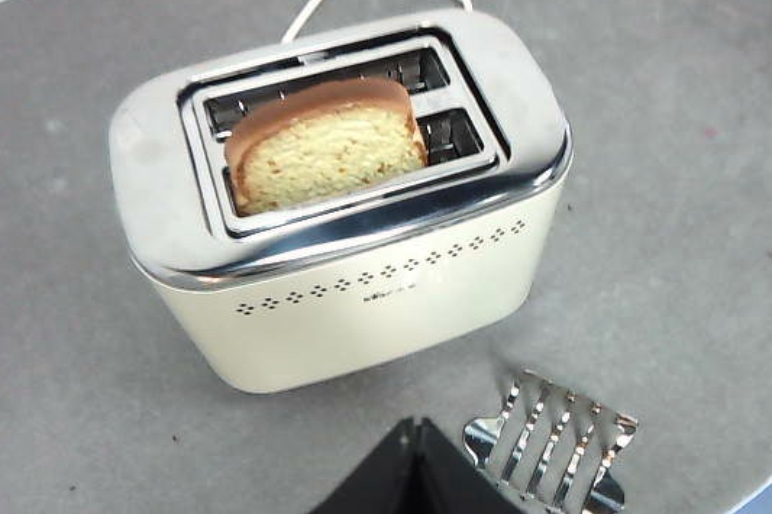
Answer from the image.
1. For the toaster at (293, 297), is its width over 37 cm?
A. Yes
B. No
B
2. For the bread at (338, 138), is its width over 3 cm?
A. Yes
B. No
A
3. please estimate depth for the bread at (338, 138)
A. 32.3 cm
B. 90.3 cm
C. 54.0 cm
A
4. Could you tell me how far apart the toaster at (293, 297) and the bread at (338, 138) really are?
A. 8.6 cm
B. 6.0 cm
A
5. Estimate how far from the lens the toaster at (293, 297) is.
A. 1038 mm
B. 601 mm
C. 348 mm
C
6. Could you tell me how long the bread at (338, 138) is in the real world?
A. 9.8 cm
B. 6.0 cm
A
